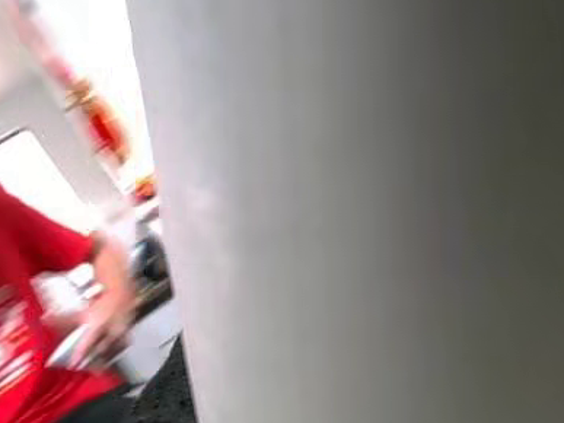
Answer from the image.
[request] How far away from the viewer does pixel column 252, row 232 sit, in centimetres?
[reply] It's roughly 5.3 cm from the lens.
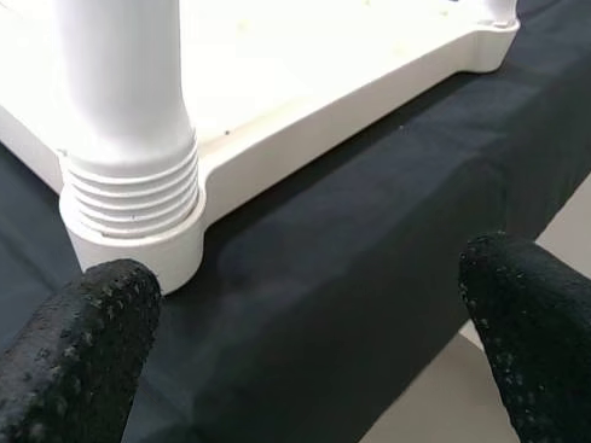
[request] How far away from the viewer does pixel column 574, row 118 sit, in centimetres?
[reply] It's roughly 37.8 cm from the lens.
